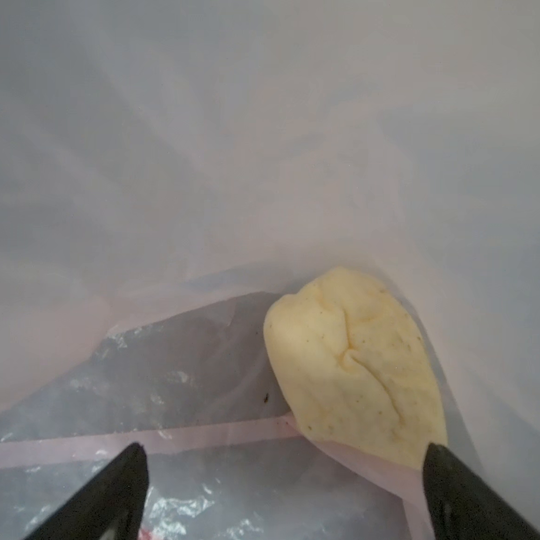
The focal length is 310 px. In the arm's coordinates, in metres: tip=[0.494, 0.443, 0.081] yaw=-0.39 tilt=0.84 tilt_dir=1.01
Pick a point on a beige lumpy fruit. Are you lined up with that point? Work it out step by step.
Beige lumpy fruit: at (355, 368)
Where the gripper would land, going straight down: (261, 437)
Error right in the image ≈ 0.037 m
Error up in the image ≈ 0.027 m
Image right, in the arm's axes = (cos(yaw), sin(yaw)) = (cos(-0.39), sin(-0.39)) = (0.925, -0.380)
Image up, in the arm's axes = (-sin(yaw), cos(yaw)) = (0.380, 0.925)
Move = error right * image right + error up * image up = 0.037 * (0.925, -0.380) + 0.027 * (0.380, 0.925) = (0.044, 0.011) m
Target = tip + move = (0.494, 0.443) + (0.044, 0.011) = (0.538, 0.454) m
Length of the move = sqrt(0.044^2 + 0.011^2) = 0.045 m
Lined up (within 0.02 m)? 0.045 >= 0.02, so no
